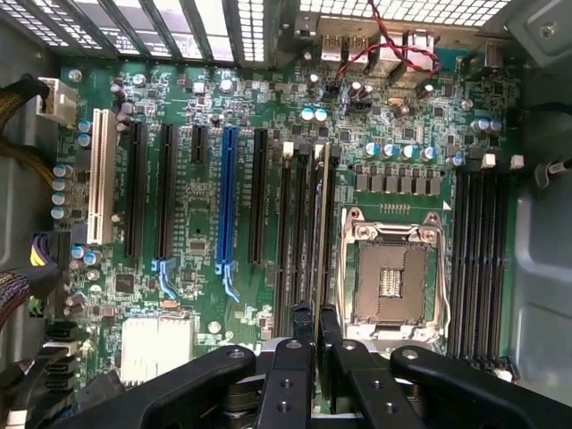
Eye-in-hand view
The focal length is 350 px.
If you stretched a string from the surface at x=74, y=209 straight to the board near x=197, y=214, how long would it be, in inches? Around 3.2 in
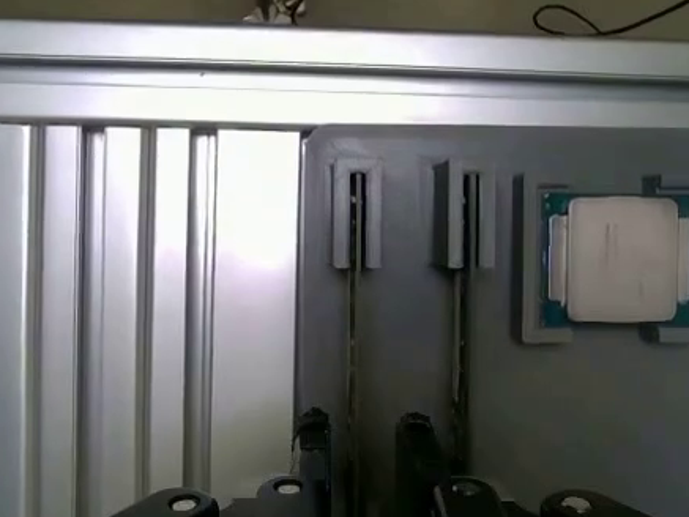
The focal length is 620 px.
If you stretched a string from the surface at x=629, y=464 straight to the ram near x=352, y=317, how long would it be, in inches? Around 4.4 in
